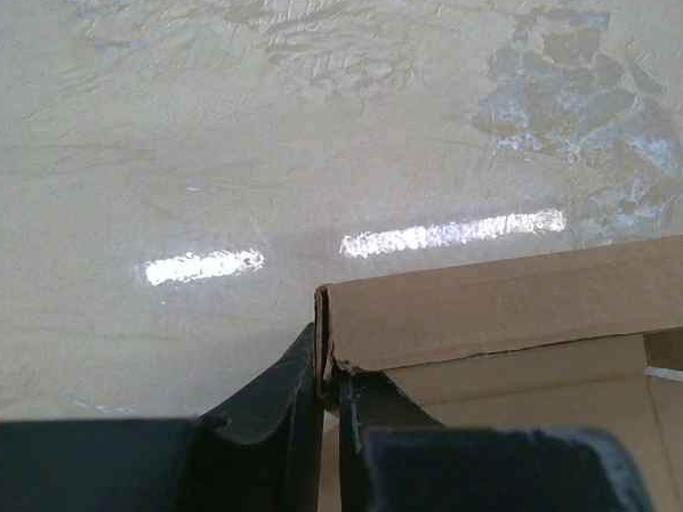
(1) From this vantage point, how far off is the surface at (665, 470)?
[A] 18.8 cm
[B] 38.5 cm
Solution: [A] 18.8 cm
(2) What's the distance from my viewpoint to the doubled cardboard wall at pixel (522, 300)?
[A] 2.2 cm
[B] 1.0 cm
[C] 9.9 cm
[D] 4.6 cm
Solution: [C] 9.9 cm
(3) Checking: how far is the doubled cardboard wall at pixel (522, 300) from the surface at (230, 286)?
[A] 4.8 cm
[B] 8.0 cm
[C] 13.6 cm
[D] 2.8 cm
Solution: [C] 13.6 cm
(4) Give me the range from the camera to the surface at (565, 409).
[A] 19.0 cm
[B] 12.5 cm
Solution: [A] 19.0 cm
